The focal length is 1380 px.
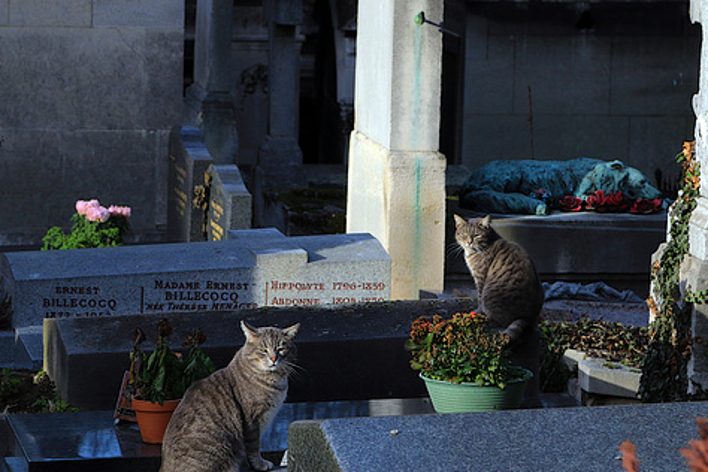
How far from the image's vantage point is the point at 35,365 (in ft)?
29.0

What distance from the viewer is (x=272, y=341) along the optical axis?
6.18 m

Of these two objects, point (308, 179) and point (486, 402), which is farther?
point (308, 179)

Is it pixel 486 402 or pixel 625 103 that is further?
pixel 625 103

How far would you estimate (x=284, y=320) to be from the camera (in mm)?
8084

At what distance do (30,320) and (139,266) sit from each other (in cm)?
81

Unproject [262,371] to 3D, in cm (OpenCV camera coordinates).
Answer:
(-41, 60, 614)

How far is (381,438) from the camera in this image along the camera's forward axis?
4178 mm

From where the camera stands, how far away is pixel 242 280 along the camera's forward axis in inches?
375

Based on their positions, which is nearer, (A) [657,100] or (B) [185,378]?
(B) [185,378]

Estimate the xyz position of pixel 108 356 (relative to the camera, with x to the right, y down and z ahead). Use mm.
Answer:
(-1336, 654, 7586)

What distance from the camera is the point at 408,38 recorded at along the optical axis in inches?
412

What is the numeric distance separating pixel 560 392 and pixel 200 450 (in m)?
3.52

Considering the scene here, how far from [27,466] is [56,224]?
8.53 meters

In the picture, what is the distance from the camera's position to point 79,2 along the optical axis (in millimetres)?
14357

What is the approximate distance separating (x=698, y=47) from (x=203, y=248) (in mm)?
9385

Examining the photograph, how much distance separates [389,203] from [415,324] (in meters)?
3.97

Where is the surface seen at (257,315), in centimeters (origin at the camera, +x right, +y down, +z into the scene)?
(-57, 47, 818)

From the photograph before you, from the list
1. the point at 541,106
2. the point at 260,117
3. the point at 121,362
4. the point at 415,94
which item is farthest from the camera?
the point at 260,117

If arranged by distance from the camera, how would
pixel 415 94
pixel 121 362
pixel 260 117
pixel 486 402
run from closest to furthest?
pixel 486 402
pixel 121 362
pixel 415 94
pixel 260 117

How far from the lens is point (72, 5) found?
14360mm

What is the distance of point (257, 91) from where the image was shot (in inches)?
842

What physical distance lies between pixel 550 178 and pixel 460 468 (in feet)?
32.6
